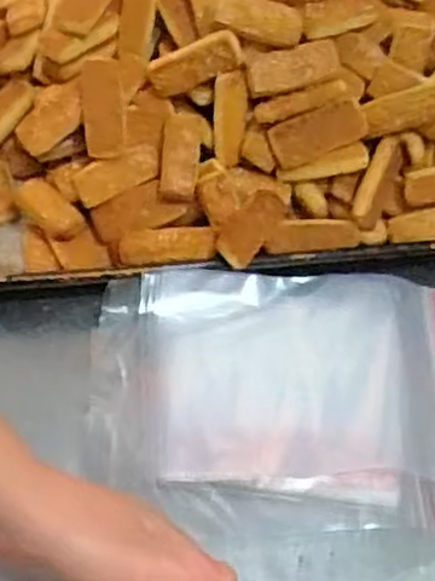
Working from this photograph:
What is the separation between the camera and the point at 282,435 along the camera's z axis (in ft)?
1.873

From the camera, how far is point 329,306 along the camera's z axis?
24.90 inches

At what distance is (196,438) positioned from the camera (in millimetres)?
565

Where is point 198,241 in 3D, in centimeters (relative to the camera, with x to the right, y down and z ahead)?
(-1.4, -3.7, 61.0)

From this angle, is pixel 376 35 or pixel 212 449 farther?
pixel 376 35

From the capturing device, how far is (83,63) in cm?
63.2

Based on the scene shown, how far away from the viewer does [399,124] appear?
2.105ft

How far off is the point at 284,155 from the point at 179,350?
173 millimetres

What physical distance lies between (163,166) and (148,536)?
298 mm

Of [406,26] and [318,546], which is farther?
[406,26]

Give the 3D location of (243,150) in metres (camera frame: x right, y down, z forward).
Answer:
(0.020, -0.110, 0.633)

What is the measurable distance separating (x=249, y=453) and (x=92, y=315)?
0.173 meters

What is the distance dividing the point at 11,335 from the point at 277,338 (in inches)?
8.19

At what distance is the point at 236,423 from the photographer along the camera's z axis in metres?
0.577

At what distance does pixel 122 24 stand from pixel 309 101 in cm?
17.1

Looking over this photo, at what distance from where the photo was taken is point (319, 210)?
2.177 ft

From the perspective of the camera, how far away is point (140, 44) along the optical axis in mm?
660

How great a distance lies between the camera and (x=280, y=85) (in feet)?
2.033

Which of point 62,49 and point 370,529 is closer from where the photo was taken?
point 370,529

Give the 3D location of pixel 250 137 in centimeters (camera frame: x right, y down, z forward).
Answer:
(2.6, -12.0, 63.1)

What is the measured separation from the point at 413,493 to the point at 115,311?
24.8 centimetres
